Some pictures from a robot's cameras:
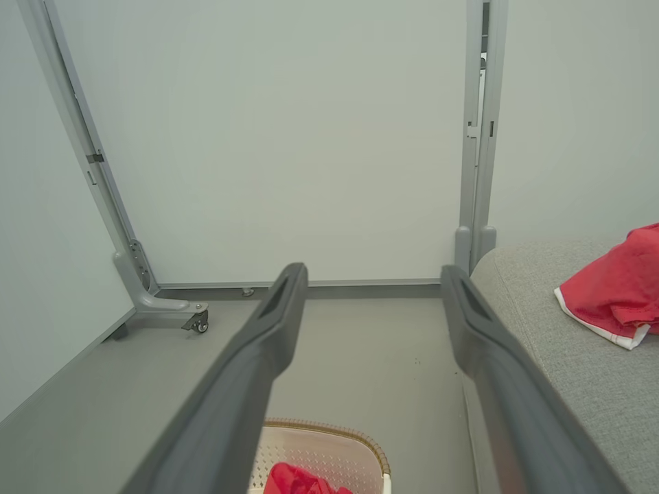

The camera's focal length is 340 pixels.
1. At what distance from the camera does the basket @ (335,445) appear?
Approximately 49.0 cm.
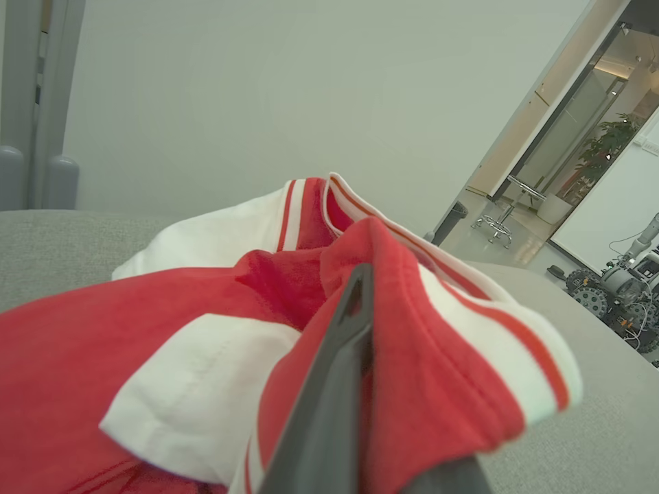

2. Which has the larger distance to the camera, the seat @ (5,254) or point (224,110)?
It's point (224,110).
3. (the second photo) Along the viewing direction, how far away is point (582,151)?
About 348.2 cm from the camera.
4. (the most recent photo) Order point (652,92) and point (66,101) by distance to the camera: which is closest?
Point (66,101), I think.
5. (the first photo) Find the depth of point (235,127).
Roughly 87.5 cm.
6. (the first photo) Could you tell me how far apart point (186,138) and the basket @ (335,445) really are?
Just about 80.8 cm.
